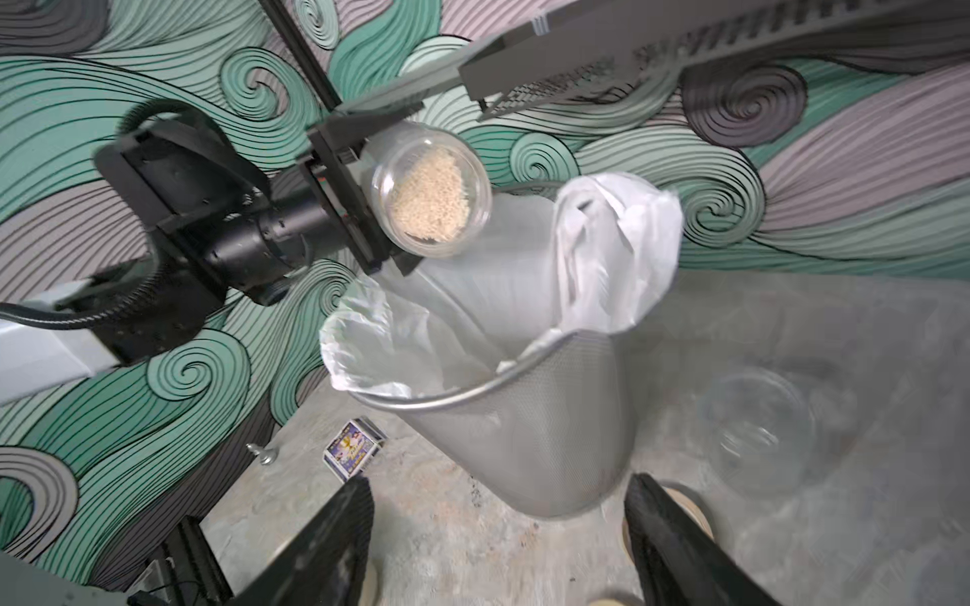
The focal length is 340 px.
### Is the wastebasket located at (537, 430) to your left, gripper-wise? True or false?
False

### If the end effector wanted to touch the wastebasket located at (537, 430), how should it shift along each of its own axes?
Right by 3.2 centimetres, down by 11.2 centimetres and forward by 13.0 centimetres

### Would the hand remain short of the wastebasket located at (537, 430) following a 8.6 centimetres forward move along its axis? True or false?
True

